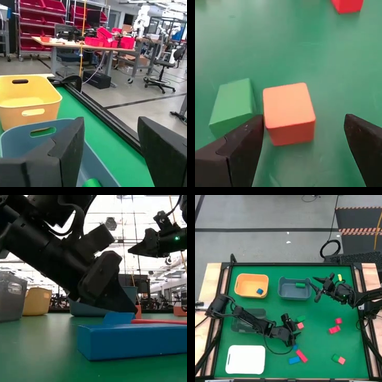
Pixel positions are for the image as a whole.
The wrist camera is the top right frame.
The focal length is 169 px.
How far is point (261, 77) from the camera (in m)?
0.17
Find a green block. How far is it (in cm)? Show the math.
Pixel: (231, 106)
Opposite edges: (212, 113), (252, 102)
Size in pixels = √((252 - 212)² + (113 - 102)²) = 41 px
Real size ≈ 2.9 cm
Depth = focal length × real size / size in pixels = 169 × 2.9 / 41 = 12.0 cm
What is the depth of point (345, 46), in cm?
18.3
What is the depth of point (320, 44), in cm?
18.9
